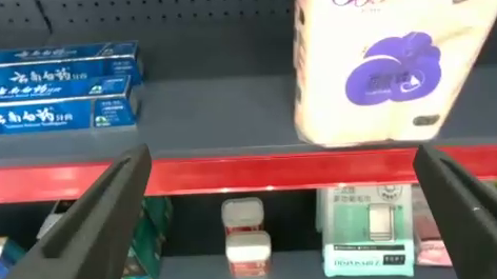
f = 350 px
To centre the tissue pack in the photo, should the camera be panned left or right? Right
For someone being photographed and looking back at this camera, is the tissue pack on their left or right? Left
